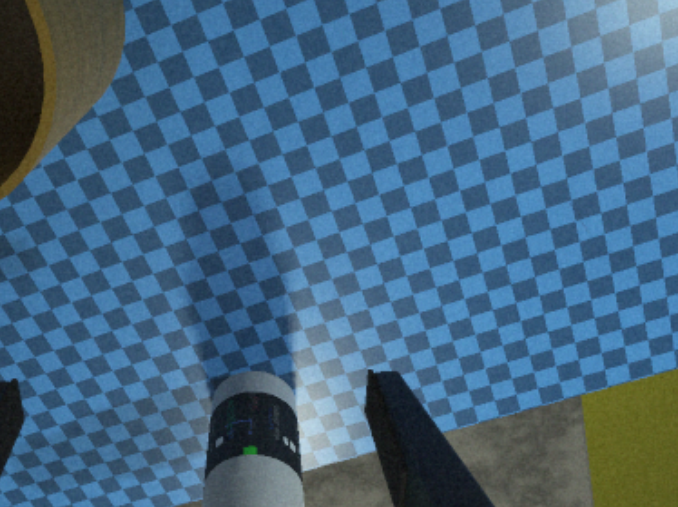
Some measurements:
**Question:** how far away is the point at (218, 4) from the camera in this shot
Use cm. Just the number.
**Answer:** 22.3

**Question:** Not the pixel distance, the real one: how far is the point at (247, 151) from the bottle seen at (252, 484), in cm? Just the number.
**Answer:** 13.3

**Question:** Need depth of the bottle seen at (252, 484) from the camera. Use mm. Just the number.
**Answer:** 246

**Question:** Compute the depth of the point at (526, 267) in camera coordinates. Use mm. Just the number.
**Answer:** 292

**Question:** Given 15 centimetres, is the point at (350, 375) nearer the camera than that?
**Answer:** No

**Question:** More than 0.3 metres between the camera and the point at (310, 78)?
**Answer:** No

